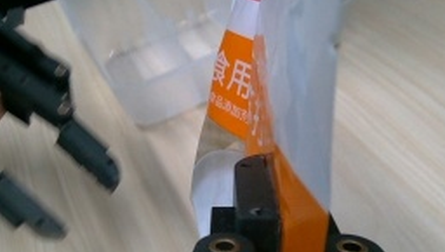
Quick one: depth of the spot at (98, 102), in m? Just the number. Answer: 0.355
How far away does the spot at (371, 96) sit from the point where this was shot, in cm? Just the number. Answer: 31.5
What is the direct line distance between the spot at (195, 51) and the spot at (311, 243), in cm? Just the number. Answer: 34.5
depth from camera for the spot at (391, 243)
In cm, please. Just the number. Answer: 22.1
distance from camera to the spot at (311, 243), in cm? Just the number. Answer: 6.2
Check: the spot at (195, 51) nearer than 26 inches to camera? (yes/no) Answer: yes
